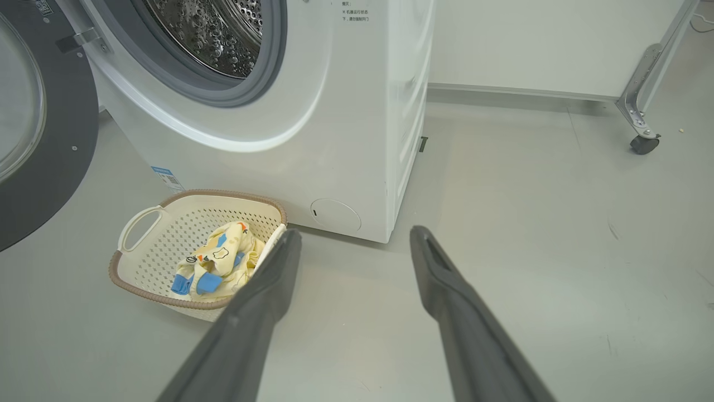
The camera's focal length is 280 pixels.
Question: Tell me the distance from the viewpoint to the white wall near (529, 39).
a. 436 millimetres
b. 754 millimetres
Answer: b

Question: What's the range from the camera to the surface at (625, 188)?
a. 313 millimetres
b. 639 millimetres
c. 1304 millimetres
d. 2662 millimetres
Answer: b

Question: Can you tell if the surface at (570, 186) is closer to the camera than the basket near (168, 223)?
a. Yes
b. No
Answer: b

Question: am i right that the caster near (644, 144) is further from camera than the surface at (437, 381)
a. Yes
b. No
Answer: a

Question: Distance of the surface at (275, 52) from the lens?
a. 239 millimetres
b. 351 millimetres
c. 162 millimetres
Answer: b

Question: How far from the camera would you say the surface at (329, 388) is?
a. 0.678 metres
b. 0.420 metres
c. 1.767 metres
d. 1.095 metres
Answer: b

